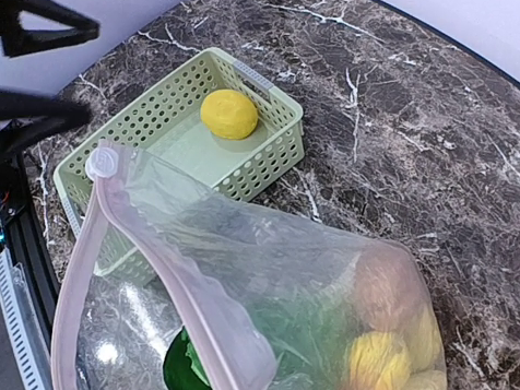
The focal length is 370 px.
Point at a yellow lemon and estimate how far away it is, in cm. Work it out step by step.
Position in the image: (227, 113)
Opposite edges: (201, 114), (257, 114)
Apparent span = 257 - 201 = 56 px
Real span ≈ 7.4 cm
Depth = focal length · real span / apparent span = 370 · 7.4 / 56 = 48.9 cm
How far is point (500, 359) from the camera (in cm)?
30.3
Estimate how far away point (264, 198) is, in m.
0.459
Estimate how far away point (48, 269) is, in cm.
52.1
